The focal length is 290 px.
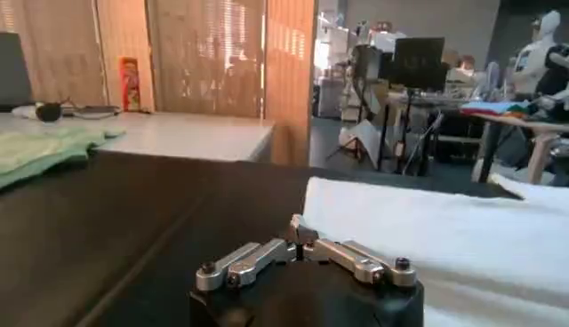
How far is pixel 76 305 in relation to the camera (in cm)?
24.1

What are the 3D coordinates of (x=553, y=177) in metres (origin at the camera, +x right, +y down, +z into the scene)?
(2.527, 0.123, 2.722)

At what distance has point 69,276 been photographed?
0.897ft

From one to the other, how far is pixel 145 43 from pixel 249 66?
0.46 m

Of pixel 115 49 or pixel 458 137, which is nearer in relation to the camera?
pixel 115 49

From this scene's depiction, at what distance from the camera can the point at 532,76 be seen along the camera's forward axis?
8.552 ft

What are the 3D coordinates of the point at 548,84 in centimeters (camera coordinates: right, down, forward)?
(233.5, -69.6, 256.7)

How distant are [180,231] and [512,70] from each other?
340.7cm

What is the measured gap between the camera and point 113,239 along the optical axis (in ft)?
1.10

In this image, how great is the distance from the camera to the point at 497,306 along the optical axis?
0.833 feet

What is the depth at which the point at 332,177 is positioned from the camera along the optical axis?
0.56 metres

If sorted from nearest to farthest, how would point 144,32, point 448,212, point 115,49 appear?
point 448,212
point 144,32
point 115,49

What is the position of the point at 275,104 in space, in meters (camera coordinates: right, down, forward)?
(-0.032, -0.260, 1.284)

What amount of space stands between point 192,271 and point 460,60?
9.09m

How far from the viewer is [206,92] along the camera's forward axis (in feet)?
4.45

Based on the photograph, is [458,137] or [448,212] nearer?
[448,212]

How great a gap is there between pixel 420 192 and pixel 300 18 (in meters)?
0.73

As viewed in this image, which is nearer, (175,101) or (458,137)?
(175,101)

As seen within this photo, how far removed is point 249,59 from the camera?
134.1cm

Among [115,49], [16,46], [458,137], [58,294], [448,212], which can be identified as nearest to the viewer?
[58,294]

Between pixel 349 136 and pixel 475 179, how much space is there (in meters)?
1.44

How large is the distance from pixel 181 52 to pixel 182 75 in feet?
0.31

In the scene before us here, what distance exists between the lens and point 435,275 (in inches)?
11.33
